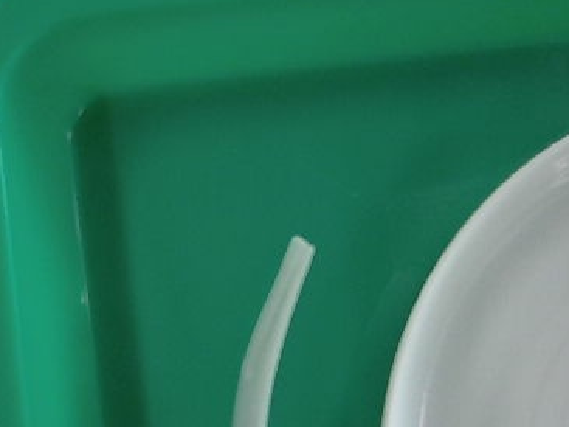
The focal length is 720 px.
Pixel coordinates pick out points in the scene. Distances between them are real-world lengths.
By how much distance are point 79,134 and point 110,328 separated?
52 millimetres

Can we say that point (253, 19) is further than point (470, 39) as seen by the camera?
No

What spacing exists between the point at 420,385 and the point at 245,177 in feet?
0.228

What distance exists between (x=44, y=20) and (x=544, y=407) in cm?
15.2

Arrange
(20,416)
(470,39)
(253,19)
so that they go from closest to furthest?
(20,416)
(253,19)
(470,39)

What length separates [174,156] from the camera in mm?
192

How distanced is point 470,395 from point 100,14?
5.05 inches

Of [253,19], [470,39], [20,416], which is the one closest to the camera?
[20,416]

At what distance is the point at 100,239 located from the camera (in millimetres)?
187

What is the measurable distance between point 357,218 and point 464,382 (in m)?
0.050

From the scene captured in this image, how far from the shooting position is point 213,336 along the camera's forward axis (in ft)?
0.614

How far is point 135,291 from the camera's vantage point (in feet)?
0.613

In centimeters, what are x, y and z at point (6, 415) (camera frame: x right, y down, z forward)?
(-6.0, 4.4, 15.2)

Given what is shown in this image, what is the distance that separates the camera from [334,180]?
0.194 meters

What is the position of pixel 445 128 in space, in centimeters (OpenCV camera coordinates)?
(4.3, -2.3, 19.8)

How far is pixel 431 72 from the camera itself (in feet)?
0.653

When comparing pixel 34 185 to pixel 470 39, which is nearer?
pixel 34 185

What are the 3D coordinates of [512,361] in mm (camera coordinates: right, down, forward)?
(57, 37, 183)

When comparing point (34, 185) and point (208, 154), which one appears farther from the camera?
point (208, 154)

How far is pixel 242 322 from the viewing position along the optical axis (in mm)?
188

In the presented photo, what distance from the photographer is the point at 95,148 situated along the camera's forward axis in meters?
0.190

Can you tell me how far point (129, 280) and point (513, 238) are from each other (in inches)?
3.88

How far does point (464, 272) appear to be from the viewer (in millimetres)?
180
